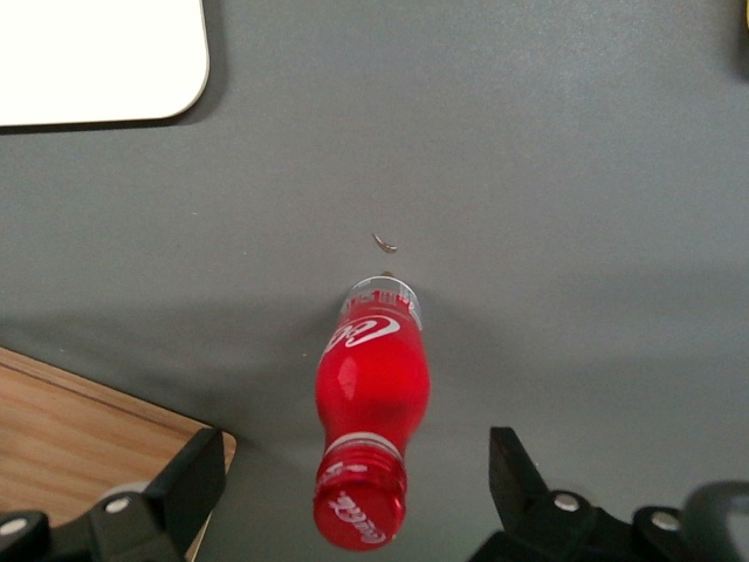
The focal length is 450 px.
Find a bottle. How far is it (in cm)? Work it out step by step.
Location: (372, 374)
Edges: (319, 411), (424, 413)
Span in the image = √((424 - 319)² + (413 - 411)²) = 105 px
True span ≈ 4.3 cm
Depth = focal length · true span / span in the image = 450 · 4.3 / 105 = 18.4 cm
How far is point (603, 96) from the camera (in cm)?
27.2
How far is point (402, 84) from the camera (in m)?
0.271
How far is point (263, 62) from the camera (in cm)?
26.8
